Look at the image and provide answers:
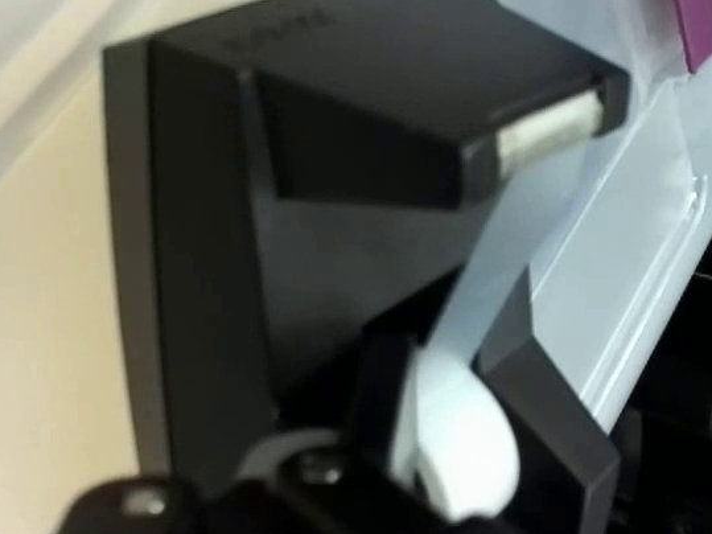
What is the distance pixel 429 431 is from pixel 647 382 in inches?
24.84

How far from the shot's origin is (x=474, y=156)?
12.2cm

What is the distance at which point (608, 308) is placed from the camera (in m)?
0.333

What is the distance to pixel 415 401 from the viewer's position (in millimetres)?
147

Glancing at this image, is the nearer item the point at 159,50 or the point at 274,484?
the point at 274,484

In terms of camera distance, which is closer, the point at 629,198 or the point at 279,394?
the point at 279,394

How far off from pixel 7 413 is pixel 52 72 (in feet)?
0.182

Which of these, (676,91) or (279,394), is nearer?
(279,394)

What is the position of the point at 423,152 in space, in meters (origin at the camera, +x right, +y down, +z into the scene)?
(0.009, -0.015, 0.123)

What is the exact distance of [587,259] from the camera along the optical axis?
1.015 ft

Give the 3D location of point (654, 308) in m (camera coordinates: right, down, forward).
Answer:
(0.113, 0.016, 0.356)

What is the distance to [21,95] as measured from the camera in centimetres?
14.6

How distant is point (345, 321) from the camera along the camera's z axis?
15.0cm

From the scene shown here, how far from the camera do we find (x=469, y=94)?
132 mm

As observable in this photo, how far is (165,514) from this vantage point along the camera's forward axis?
107mm

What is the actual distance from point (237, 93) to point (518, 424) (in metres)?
0.090
